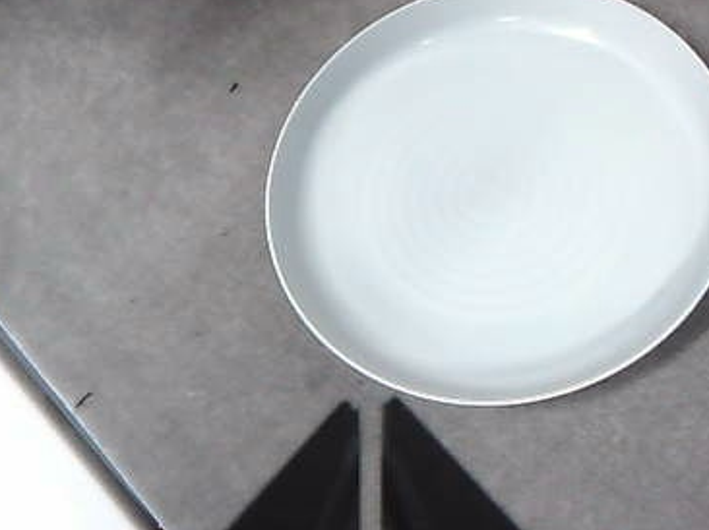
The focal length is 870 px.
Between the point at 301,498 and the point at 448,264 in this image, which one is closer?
the point at 301,498

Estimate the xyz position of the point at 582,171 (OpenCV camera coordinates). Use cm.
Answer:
(9.1, -3.8, 34.6)

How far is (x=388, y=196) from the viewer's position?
36.6 cm

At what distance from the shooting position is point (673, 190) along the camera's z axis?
13.06 inches

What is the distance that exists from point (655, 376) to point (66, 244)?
10.37 inches

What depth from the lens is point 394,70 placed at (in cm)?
38.7

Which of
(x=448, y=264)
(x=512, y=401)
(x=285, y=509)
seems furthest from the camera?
(x=448, y=264)

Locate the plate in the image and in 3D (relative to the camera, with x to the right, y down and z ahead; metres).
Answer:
(508, 188), at (0.063, -0.031, 0.352)

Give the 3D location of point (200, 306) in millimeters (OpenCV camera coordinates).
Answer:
(-66, 18, 377)

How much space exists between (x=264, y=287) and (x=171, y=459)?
0.078m

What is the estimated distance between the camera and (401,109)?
0.380 m

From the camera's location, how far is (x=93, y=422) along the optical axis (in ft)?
1.216

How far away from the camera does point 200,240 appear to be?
15.31 inches

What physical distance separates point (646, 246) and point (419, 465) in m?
0.250

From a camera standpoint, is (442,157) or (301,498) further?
(442,157)

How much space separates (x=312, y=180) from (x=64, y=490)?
0.534 feet

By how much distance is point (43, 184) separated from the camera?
1.394 ft

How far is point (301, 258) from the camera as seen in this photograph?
0.359 meters
